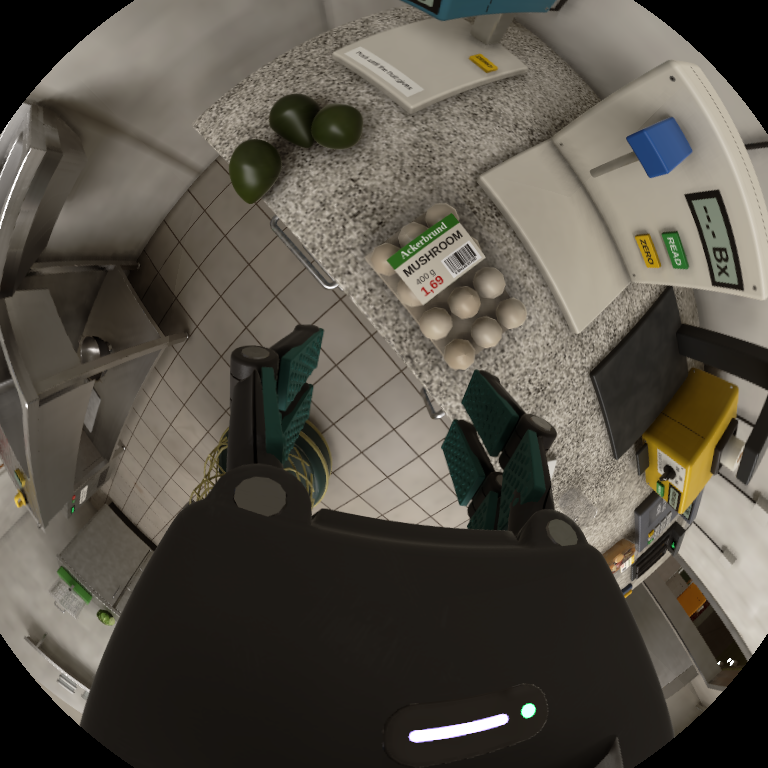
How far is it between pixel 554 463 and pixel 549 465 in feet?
0.04

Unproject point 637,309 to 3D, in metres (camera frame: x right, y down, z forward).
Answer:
(0.452, -0.133, 0.332)

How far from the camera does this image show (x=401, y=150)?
266 mm

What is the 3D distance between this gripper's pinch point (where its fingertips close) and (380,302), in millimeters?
231

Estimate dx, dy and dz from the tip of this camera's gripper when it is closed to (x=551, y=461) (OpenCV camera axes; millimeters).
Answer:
(287, 123, 274)

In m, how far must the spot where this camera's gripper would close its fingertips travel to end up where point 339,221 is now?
0.28

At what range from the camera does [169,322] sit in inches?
42.42

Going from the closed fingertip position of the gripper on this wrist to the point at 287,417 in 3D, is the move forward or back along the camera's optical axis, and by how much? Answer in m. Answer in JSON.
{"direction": "back", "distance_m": 0.022}

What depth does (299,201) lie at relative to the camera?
0.937ft

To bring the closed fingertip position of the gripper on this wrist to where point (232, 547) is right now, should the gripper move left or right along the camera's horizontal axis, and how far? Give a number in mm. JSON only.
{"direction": "left", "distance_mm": 20}

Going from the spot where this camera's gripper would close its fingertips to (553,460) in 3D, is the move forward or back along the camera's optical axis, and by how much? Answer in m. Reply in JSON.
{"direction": "forward", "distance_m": 0.274}

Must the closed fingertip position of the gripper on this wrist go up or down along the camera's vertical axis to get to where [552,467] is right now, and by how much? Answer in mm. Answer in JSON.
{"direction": "down", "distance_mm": 136}

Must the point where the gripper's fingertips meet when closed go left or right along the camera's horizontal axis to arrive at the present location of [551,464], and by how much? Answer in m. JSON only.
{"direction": "right", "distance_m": 0.289}

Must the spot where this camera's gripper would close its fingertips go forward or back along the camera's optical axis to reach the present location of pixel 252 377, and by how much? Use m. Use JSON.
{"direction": "back", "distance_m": 0.058}

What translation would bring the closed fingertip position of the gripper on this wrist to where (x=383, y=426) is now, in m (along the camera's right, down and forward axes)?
(-0.005, 0.187, 1.143)

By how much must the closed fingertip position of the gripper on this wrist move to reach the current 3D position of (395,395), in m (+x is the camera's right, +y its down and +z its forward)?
(0.049, 0.041, 1.096)

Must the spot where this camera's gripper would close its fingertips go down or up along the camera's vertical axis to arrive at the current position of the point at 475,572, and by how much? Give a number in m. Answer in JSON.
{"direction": "down", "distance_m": 0.016}

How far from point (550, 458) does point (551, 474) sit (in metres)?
0.03

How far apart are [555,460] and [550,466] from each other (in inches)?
0.54

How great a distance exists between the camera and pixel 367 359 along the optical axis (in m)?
1.17
